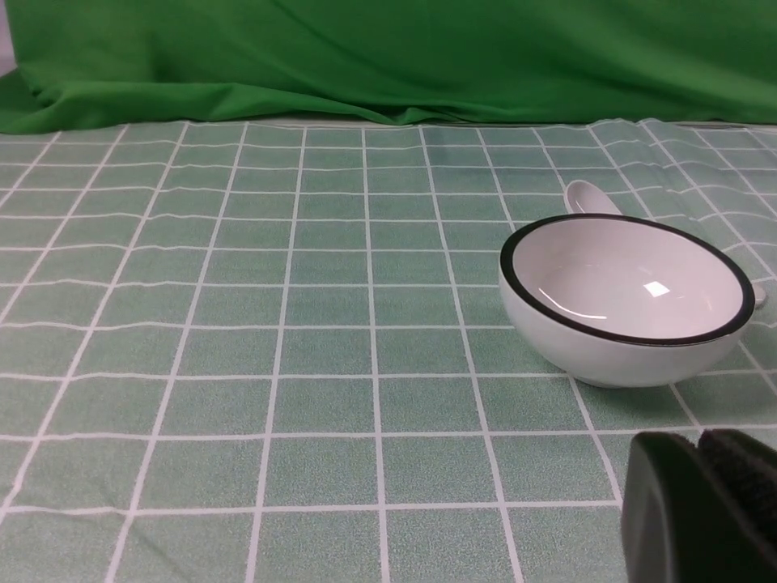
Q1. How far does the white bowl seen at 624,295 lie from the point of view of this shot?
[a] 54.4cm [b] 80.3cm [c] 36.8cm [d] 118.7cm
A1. c

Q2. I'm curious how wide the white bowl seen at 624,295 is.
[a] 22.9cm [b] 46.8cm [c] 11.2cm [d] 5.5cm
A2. c

